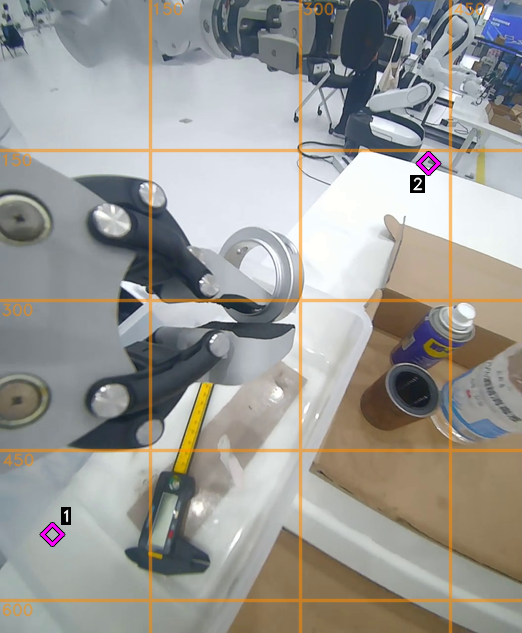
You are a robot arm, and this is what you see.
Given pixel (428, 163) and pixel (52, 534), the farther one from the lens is pixel (428, 163).
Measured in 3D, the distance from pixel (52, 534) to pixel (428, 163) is 132 inches.
